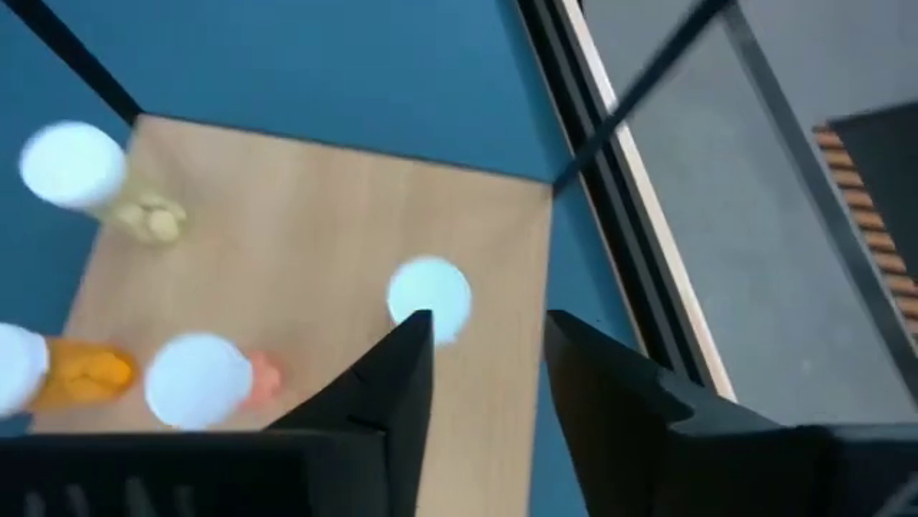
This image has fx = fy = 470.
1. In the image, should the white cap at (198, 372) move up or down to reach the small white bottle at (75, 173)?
Up
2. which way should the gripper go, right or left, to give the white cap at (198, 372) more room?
Right
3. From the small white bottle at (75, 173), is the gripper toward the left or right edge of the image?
Right
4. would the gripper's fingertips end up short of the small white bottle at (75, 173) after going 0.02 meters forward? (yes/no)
Yes
